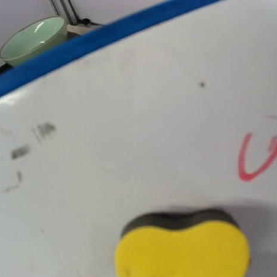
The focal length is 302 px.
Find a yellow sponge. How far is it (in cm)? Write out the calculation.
Location: (182, 257)
Opposite edges: (117, 246), (248, 246)
Apparent size = 248 - 117 = 131 px
Actual size: about 3.4 cm
Depth = focal length * actual size / apparent size = 302 * 3.4 / 131 = 7.8 cm
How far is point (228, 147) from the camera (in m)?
0.092
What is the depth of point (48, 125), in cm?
8.0
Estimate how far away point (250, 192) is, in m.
0.097
